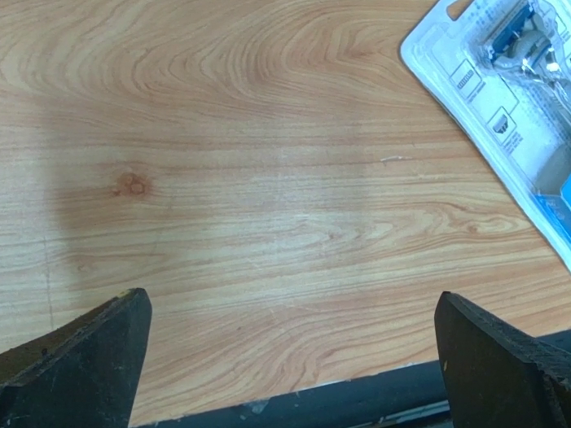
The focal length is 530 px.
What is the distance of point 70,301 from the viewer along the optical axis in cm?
23.6

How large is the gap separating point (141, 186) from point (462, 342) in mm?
165

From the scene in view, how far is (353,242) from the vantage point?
0.277 m

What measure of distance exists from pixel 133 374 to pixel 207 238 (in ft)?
0.405

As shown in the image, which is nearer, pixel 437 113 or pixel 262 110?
pixel 262 110

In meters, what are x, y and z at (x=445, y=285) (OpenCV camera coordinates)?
(0.091, 0.041, 0.297)

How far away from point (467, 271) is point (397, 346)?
0.060m

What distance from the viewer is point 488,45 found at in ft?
0.902

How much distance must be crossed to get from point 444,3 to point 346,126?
0.083m

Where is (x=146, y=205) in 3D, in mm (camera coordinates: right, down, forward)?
(-63, -4, 242)

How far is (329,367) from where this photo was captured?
0.917 feet

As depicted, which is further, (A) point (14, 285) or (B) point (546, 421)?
(A) point (14, 285)

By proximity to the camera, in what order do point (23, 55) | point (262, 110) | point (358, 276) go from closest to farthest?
point (23, 55)
point (262, 110)
point (358, 276)

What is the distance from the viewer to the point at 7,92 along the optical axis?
22.1 cm

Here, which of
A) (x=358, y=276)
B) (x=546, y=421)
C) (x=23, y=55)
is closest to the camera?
(x=546, y=421)

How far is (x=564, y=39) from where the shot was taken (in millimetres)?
290

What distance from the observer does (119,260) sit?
0.241m

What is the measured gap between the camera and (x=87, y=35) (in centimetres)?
22.8

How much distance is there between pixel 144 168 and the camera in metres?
0.241

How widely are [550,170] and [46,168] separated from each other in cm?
26.7

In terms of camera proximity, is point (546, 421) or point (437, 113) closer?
point (546, 421)

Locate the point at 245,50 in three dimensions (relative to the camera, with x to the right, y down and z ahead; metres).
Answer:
(-0.018, -0.076, 0.249)

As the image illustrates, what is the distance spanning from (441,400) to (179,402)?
0.523 ft
